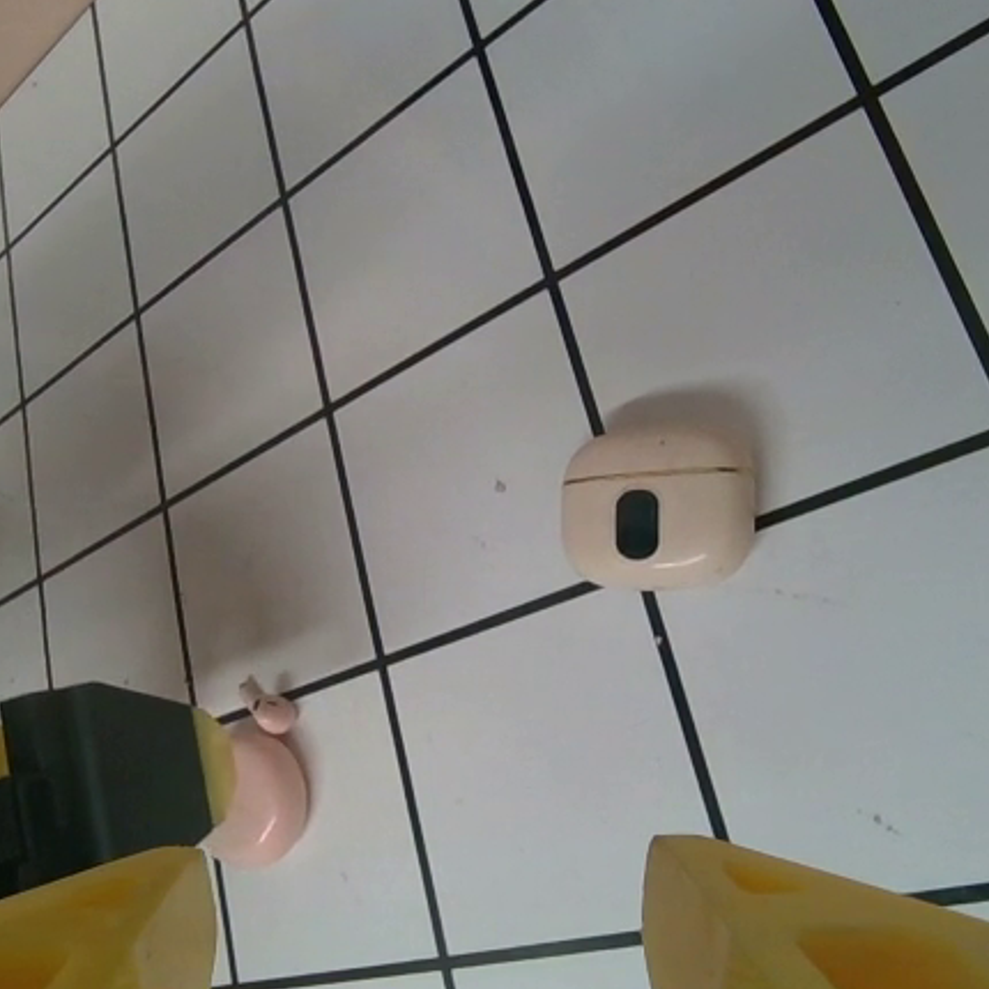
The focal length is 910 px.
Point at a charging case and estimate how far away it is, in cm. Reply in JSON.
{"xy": [658, 500], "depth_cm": 24.1}
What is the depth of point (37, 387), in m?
0.48
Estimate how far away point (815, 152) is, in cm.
25.0
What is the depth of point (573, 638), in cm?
27.7
